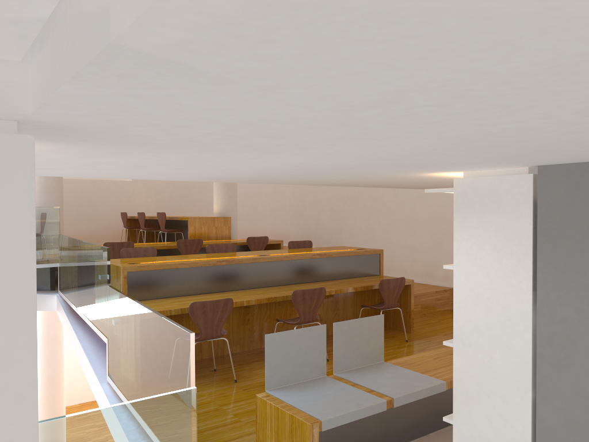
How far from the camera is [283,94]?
710 mm

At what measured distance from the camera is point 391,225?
8036mm

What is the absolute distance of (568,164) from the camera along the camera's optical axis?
1759 millimetres

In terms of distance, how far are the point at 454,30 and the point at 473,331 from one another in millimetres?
1827

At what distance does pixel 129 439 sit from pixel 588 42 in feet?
8.17

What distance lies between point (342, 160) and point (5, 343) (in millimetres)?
1075

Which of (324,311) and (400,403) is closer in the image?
(400,403)

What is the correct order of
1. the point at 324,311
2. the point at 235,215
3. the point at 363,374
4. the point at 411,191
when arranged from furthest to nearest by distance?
the point at 235,215, the point at 411,191, the point at 324,311, the point at 363,374

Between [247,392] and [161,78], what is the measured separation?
3618 mm

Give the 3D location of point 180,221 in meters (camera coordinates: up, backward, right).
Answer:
(-0.02, -10.21, -2.29)

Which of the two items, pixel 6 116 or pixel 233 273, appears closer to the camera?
pixel 6 116

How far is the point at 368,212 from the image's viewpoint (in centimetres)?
844

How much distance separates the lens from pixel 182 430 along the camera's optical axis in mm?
2558

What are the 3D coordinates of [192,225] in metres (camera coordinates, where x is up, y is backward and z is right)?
(-0.08, -8.17, -1.64)

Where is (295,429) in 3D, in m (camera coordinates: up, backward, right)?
(-1.07, -2.62, 0.01)

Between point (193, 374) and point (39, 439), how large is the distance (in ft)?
2.44

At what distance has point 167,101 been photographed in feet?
2.46

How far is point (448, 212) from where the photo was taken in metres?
7.16

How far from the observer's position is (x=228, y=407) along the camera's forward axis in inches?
142

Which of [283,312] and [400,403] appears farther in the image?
[283,312]

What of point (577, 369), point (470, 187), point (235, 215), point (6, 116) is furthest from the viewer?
point (235, 215)

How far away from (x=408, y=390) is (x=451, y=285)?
4441mm

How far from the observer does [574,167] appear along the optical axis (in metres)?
1.74
